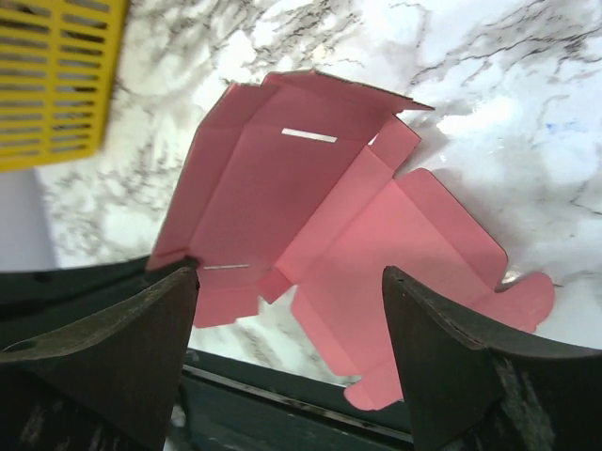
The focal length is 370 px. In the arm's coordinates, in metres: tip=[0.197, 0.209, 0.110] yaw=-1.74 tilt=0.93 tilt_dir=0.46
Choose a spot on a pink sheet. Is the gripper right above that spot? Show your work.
Pink sheet: pixel (310, 216)
Where the gripper would land: (387, 240)
Error right in the image: about -0.057 m
Error up in the image: about 0.009 m
Image right, in the arm's axes = (cos(yaw), sin(yaw)) = (cos(-1.74), sin(-1.74)) = (-0.168, -0.986)
Image up, in the arm's axes = (-sin(yaw), cos(yaw)) = (0.986, -0.168)
Move = error right * image right + error up * image up = -0.057 * (-0.168, -0.986) + 0.009 * (0.986, -0.168) = (0.018, 0.055) m
Target = tip + move = (0.197, 0.209) + (0.018, 0.055) = (0.215, 0.264) m
Distance to move = sqrt(0.018^2 + 0.055^2) = 0.058 m
Lined up (within 0.02 m)? 0.058 >= 0.02, so no
